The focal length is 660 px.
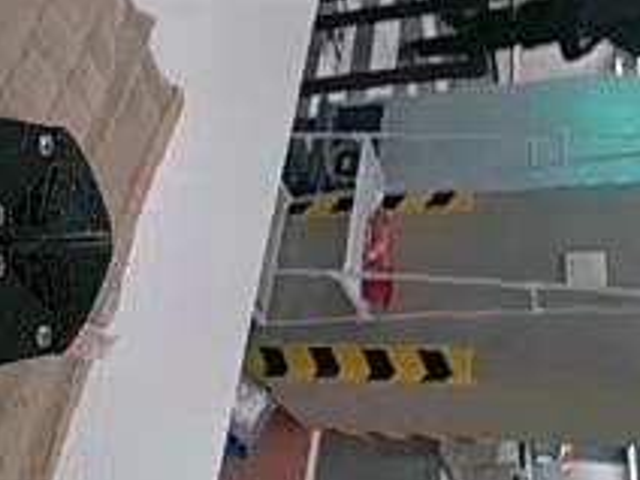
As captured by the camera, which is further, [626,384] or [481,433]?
[481,433]

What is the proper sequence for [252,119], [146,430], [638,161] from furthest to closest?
[638,161] → [252,119] → [146,430]

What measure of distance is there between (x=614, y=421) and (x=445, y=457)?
4.44 meters

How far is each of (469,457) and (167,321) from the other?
692.9 centimetres

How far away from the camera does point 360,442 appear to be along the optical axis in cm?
378.6

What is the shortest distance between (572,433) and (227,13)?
7.713 feet

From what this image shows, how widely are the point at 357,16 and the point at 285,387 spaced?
4.514ft

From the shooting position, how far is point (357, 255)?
2045 mm

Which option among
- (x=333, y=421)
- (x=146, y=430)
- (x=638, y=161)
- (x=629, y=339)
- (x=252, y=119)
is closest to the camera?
(x=146, y=430)

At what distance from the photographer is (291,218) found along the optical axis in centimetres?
258.9

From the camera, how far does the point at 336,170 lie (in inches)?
104.44

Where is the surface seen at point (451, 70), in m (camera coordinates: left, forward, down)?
(-0.426, 2.115, -0.549)

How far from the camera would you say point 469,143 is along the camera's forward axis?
2.51 meters

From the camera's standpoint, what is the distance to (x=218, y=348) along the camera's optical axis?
499 millimetres

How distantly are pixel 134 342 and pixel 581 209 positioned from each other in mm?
2097

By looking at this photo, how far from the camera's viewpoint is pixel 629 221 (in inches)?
84.69

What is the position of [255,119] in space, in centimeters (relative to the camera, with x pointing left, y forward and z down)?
(5.7, 57.7, -10.6)

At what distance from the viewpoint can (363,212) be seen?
7.038ft

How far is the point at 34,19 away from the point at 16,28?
0.045 feet

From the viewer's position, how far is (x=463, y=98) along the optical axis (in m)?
2.70

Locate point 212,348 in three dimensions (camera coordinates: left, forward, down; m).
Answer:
(0.079, 0.489, 0.081)

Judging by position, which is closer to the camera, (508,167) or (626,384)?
(626,384)

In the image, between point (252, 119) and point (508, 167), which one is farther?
point (508, 167)
